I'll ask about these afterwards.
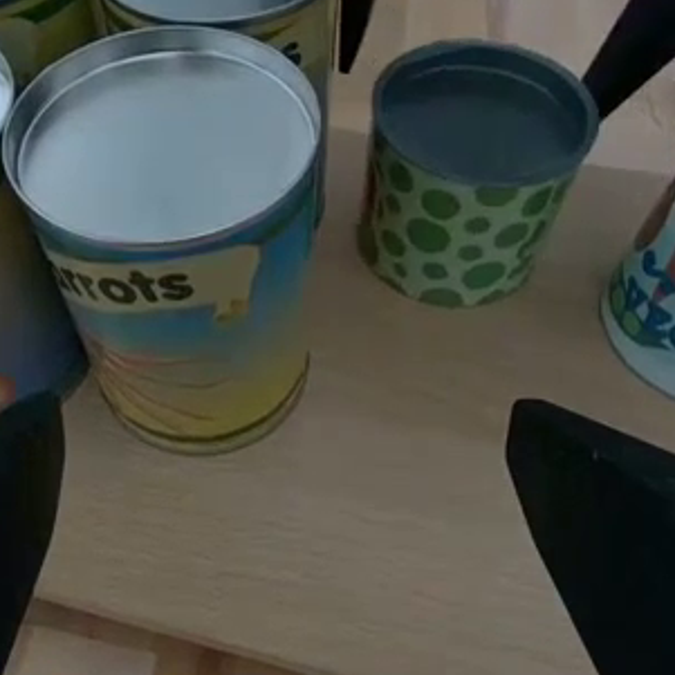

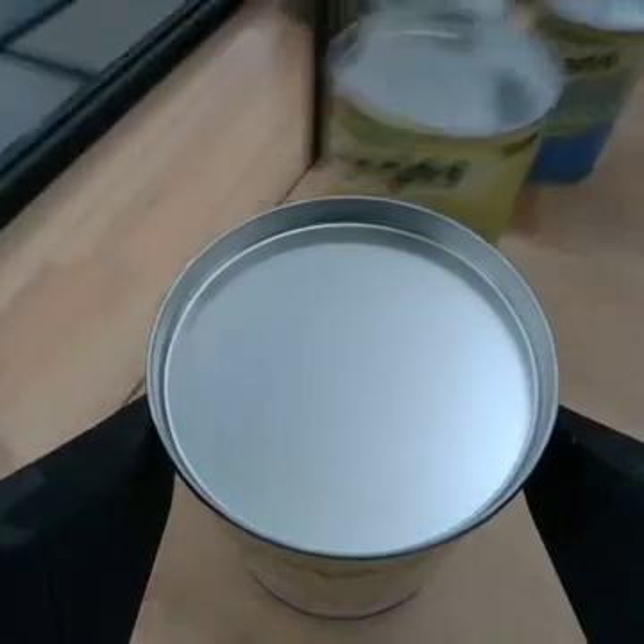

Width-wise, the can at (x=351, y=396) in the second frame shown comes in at 0.064 m.
